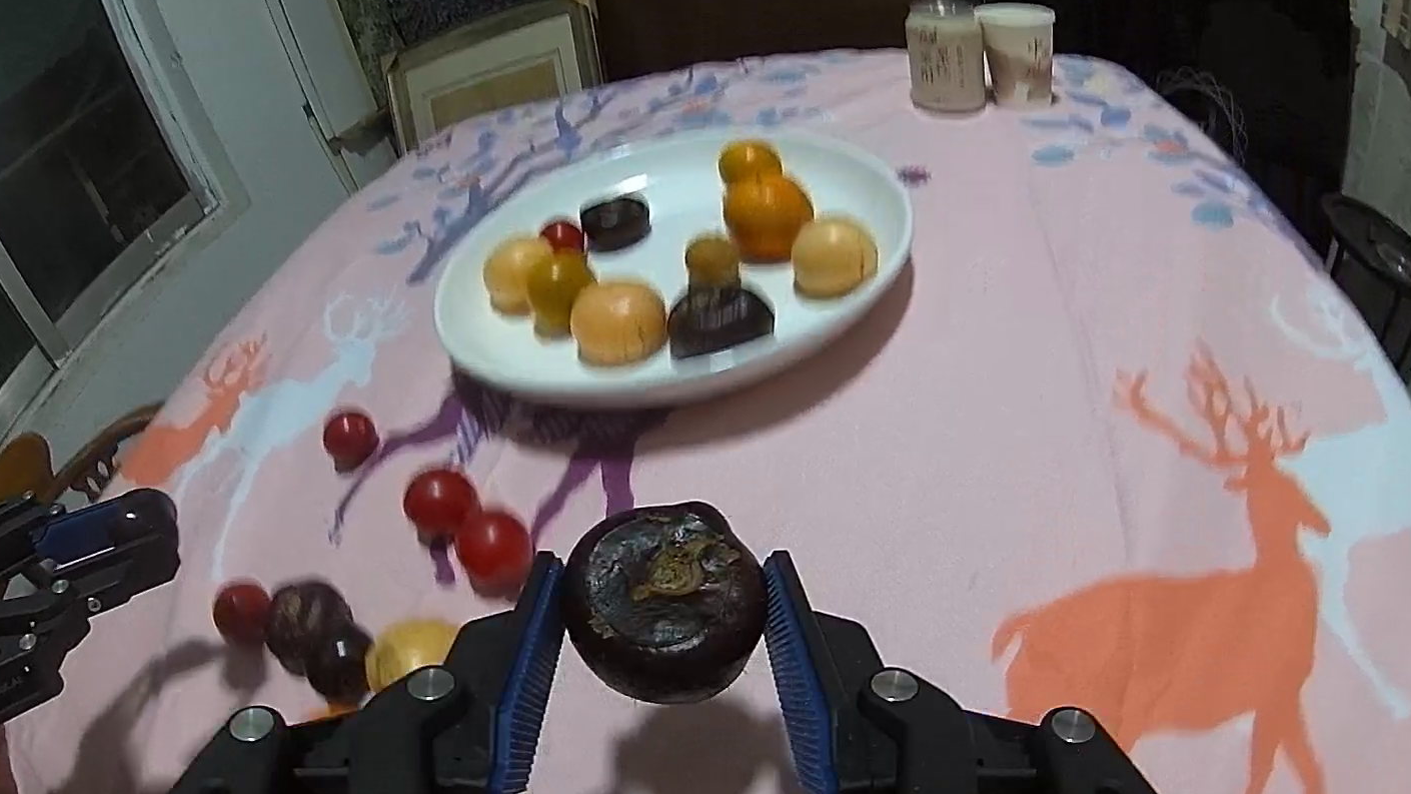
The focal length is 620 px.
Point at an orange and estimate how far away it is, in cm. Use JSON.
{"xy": [764, 211], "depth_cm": 29.4}
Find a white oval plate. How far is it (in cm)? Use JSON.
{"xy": [669, 171], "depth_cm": 40.0}
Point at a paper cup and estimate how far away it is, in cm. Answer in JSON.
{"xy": [1014, 26], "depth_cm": 35.9}
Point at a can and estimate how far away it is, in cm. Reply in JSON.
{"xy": [942, 26], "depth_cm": 37.5}
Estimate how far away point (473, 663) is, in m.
0.082
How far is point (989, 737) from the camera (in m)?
0.067
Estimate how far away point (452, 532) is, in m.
0.237
